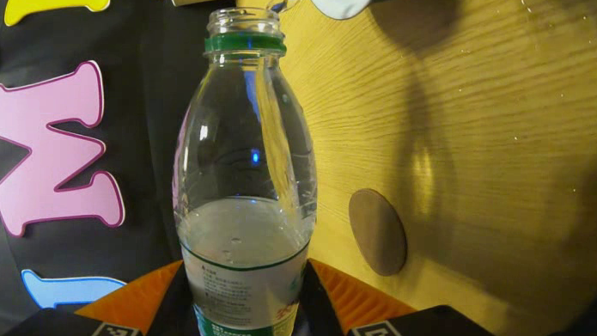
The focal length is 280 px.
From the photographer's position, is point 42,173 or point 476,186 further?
point 42,173

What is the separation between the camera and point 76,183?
0.393 m

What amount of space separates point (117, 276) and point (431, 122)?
567 mm

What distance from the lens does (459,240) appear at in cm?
14.3

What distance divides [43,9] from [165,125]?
1.591ft

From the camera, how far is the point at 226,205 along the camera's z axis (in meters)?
0.092

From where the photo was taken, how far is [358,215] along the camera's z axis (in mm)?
273

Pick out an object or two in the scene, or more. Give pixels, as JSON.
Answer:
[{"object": "round brown coaster", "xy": [377, 232]}, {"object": "clear water bottle", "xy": [246, 168]}]

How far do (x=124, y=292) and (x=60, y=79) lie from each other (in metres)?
0.547

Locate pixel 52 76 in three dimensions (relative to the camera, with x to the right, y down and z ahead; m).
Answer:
(-0.488, -0.197, 0.366)

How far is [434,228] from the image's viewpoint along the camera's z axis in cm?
16.7

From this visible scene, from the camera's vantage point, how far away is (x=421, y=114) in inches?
6.08

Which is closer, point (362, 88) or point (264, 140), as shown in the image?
point (264, 140)

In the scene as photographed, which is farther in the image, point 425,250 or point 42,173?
point 42,173

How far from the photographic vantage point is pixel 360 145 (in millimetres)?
239

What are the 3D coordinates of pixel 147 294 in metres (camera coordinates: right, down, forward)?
(-0.061, 0.064, 0.095)

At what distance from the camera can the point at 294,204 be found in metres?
0.100

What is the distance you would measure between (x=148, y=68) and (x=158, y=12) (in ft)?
0.548
